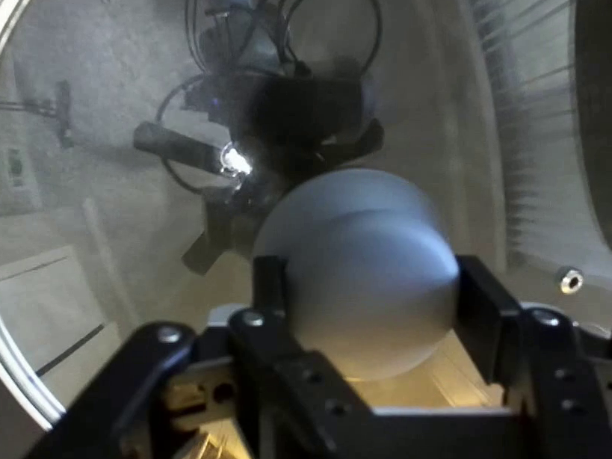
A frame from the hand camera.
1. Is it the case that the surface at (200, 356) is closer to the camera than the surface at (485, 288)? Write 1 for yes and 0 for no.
1
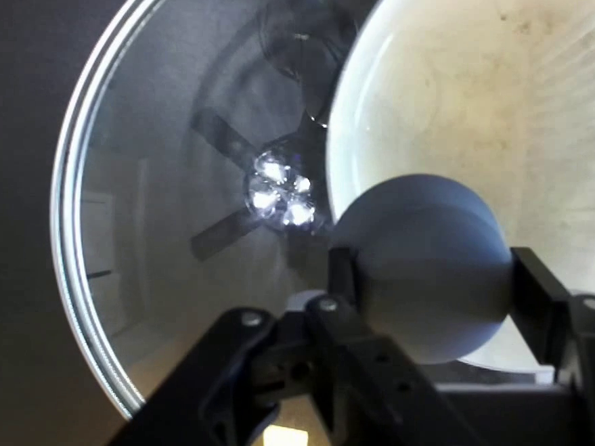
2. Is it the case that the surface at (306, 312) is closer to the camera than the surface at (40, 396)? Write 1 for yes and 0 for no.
1
